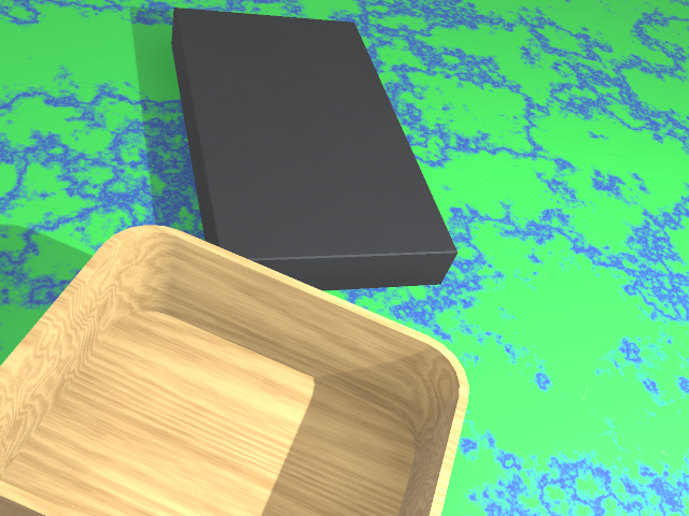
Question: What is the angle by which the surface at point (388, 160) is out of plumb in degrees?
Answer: 90°

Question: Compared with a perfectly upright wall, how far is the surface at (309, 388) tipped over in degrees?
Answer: 90°

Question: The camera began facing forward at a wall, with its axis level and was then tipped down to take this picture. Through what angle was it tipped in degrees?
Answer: 47°

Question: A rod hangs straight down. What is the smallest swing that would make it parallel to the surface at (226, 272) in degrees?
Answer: 0°

